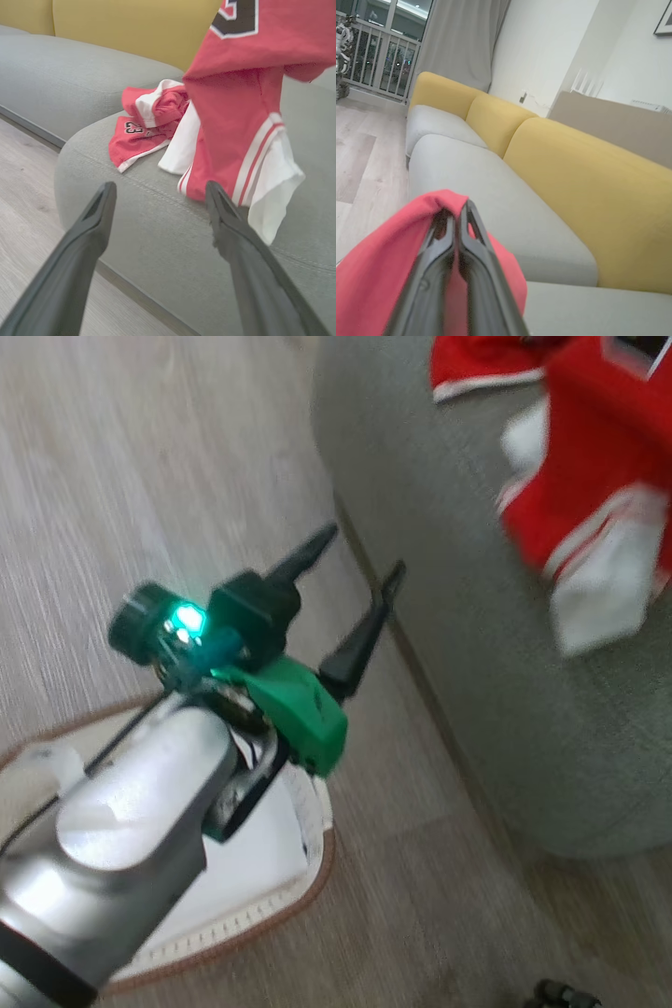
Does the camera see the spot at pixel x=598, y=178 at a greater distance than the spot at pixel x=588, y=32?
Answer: Nope
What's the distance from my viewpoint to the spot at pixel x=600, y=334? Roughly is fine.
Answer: 0.5 m
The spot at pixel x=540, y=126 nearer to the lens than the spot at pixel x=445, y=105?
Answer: Yep
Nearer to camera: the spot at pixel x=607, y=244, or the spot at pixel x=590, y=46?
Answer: The spot at pixel x=607, y=244
